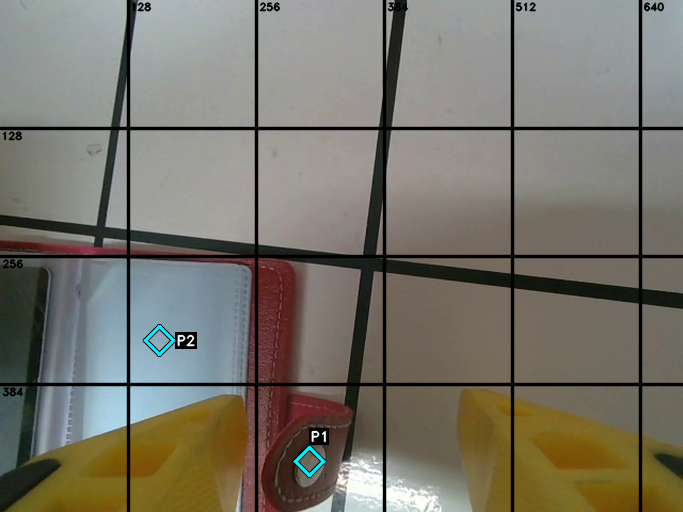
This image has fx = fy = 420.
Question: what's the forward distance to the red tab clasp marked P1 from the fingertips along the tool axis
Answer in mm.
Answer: 8

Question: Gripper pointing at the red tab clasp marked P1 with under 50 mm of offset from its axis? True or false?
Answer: True

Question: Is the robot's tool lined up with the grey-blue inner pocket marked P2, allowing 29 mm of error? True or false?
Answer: False

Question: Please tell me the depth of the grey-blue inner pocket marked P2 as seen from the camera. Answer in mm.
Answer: 139

